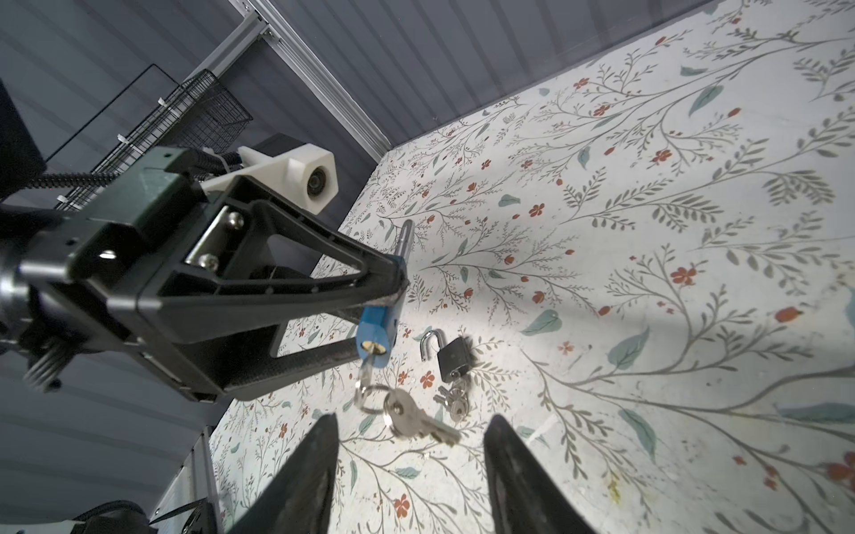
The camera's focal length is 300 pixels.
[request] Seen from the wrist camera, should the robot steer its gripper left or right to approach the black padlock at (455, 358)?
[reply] right
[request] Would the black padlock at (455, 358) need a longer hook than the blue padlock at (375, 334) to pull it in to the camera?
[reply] yes
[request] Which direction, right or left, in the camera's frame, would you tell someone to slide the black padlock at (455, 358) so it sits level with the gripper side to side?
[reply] left
